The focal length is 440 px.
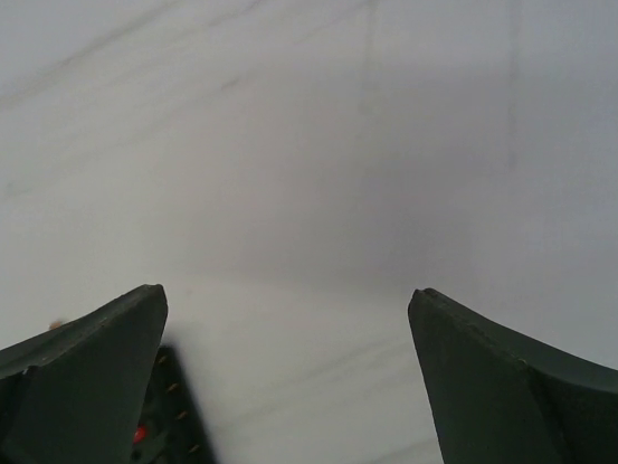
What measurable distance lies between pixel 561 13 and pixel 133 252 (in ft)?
1.01

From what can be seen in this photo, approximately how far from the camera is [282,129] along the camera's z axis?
277 millimetres

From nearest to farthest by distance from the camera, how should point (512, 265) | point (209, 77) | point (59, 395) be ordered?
point (59, 395), point (512, 265), point (209, 77)

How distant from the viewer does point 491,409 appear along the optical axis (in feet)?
0.30

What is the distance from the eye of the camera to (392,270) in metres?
0.25

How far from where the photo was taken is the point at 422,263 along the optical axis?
24.7cm

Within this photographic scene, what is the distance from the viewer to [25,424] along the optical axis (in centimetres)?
6.9

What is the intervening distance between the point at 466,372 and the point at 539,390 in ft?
0.10

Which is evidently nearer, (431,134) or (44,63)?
(431,134)

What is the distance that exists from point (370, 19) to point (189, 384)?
10.03 inches

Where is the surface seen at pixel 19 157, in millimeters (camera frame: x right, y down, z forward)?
(-192, -50, 284)

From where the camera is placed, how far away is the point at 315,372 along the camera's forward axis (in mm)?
234

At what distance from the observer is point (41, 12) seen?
31.6 centimetres

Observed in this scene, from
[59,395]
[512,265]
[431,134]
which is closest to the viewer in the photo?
[59,395]

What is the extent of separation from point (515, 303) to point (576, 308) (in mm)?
31

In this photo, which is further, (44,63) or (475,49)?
(44,63)

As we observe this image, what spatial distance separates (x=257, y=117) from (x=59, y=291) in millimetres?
161

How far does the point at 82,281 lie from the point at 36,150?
0.324 feet

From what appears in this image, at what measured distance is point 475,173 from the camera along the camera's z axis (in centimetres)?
26.0

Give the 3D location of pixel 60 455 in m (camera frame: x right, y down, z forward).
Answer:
(-0.047, 0.042, 0.080)

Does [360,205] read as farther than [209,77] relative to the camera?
No

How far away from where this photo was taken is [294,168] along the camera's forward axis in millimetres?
269

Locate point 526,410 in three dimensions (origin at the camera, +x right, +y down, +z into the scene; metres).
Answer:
(0.039, 0.032, 0.079)
